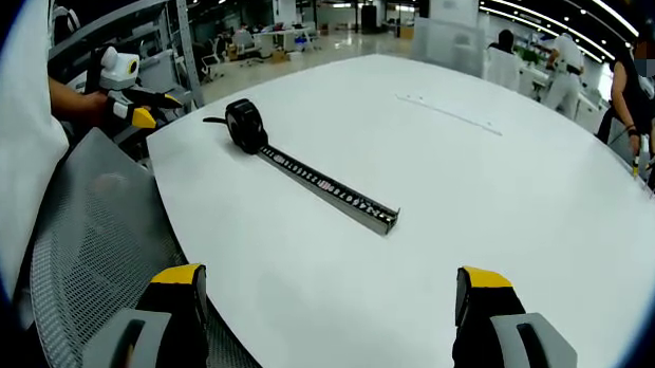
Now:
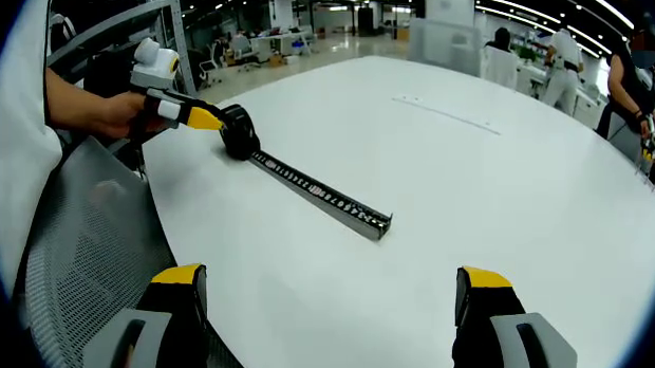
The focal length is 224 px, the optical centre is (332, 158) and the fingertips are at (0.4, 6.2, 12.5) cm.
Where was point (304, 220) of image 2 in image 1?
[312, 214]
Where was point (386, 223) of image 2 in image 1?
[393, 218]
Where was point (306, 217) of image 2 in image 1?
[314, 211]
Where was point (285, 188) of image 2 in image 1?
[294, 183]
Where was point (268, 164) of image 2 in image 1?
[277, 159]
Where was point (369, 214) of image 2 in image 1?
[377, 208]
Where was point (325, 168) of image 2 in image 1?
[333, 164]
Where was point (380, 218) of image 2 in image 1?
[388, 213]
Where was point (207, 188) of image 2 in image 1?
[214, 181]
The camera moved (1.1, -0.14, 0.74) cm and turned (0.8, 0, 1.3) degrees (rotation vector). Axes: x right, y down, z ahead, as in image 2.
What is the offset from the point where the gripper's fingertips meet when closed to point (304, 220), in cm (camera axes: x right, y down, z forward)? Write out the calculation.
Same point in image 1: (312, 214)
Lens distortion: small
Without the rotation = (312, 214) rotated by (-0.8, 0, -1.3) degrees = (313, 218)
Shift in x = 313 - 304 = 9 px, too small to triangulate
Depth ≈ 24.4 cm
Right of the camera ≈ -3.1 cm
Down from the camera ≈ 7.0 cm
Offset = (right, down, depth) - fingertips = (-3.1, 7.0, 24.4) - (0.4, 6.2, 12.5) = (-3.5, 0.8, 11.9) cm
Between the fingers? no
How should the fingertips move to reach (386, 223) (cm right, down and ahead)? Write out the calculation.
Same point in image 1: (393, 218)
Lens distortion: small
Without the rotation = (393, 218) rotated by (-0.8, 0, -1.3) degrees = (395, 220)
Shift in x = 395 - 386 = 9 px, too small to triangulate
Depth ≈ 22.3 cm
Right of the camera ≈ 5.6 cm
Down from the camera ≈ 6.8 cm
Offset = (right, down, depth) - fingertips = (5.6, 6.8, 22.3) - (0.4, 6.2, 12.5) = (5.2, 0.6, 9.8) cm
Between the fingers? no
